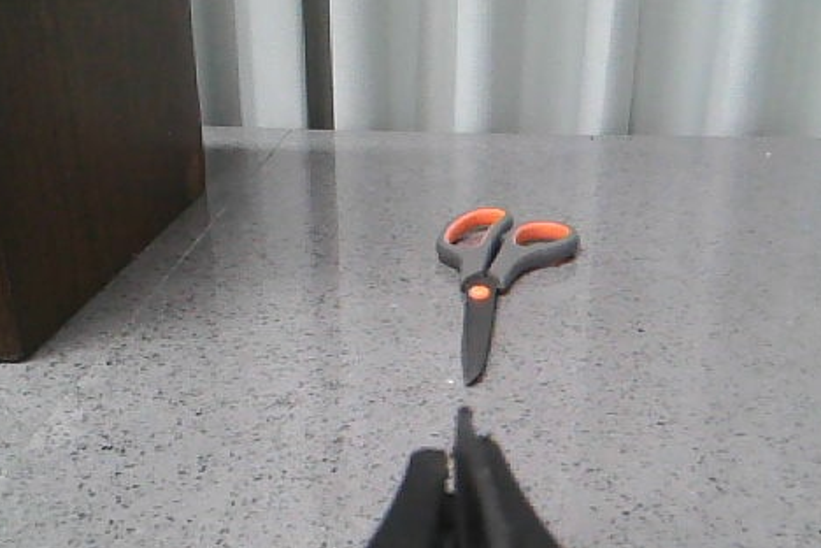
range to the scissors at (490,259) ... 46.5 cm.
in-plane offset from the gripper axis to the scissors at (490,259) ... Right: 2.0 cm and down: 8.4 cm.
